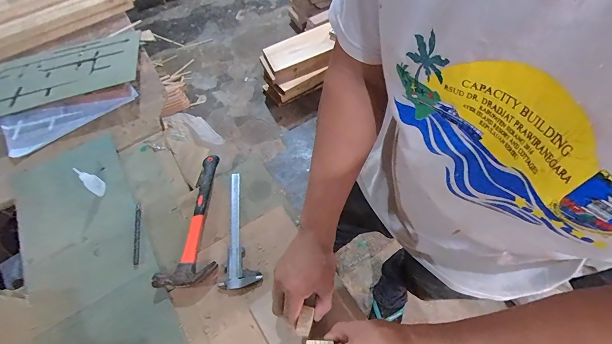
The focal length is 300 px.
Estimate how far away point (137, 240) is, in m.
0.56
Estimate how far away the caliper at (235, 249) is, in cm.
56.9
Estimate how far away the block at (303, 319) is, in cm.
41.5
